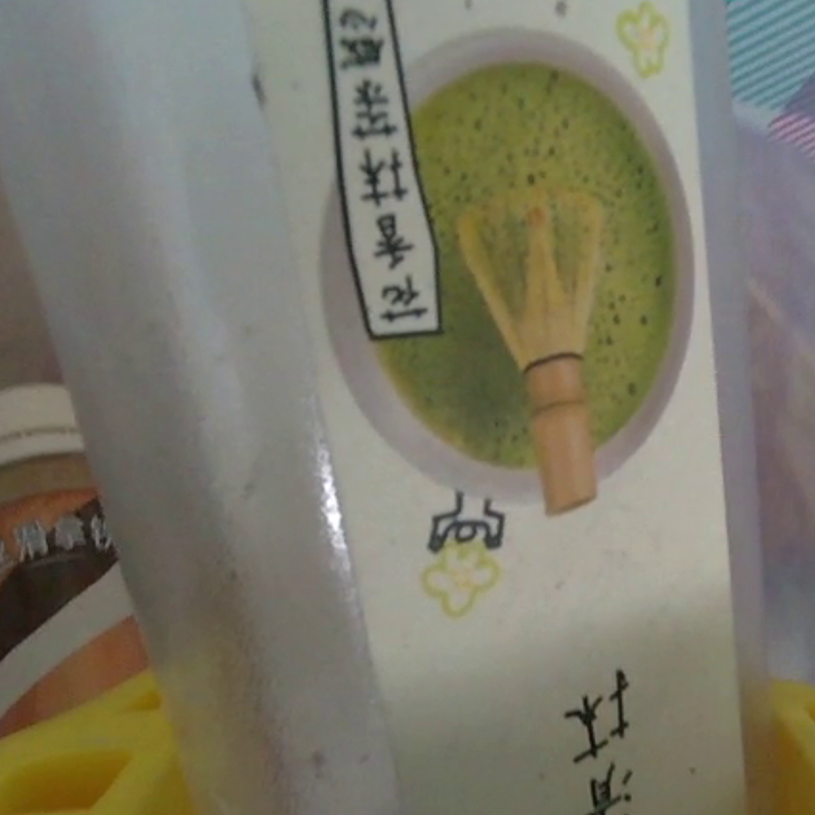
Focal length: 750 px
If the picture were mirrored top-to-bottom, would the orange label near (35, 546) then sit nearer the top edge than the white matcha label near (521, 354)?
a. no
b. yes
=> b
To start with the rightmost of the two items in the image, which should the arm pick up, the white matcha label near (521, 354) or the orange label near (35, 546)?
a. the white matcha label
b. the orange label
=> a
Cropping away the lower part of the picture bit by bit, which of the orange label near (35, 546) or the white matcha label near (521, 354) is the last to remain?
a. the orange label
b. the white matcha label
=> b
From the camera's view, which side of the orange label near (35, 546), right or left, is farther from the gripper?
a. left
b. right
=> a
